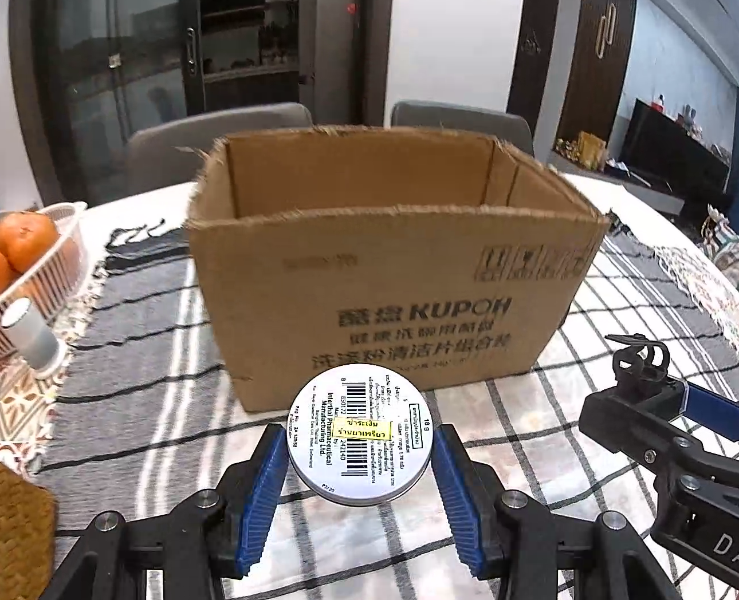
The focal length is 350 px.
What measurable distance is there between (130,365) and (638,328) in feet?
1.762

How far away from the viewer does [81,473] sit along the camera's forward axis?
0.559 ft

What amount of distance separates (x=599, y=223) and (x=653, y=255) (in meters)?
0.505

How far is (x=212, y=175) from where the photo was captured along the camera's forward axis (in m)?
0.186

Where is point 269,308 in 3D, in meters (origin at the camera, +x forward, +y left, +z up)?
(0.165, 0.048, -0.004)

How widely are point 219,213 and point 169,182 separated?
473mm

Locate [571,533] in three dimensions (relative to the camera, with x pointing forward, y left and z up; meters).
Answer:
(0.061, -0.050, -0.055)

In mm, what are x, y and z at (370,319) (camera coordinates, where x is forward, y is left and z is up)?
(185, -1, -10)

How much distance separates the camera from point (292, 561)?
0.156 metres

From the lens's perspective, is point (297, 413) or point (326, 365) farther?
point (326, 365)

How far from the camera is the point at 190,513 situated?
2.50 inches

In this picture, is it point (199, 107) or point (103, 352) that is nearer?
point (103, 352)

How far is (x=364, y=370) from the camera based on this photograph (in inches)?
4.98

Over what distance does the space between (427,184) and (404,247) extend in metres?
0.162

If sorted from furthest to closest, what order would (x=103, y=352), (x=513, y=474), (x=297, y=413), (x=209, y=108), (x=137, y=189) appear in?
(x=209, y=108)
(x=137, y=189)
(x=103, y=352)
(x=513, y=474)
(x=297, y=413)

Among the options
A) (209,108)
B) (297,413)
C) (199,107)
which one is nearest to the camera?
(297,413)

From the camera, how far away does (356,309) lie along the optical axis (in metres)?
0.177

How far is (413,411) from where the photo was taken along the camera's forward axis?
11.6 cm

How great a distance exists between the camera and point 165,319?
293 mm

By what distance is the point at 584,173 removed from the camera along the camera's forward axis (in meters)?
2.150

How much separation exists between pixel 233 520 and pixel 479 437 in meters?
0.200

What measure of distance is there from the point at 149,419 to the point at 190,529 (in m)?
0.203

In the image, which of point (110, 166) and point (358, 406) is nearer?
point (358, 406)
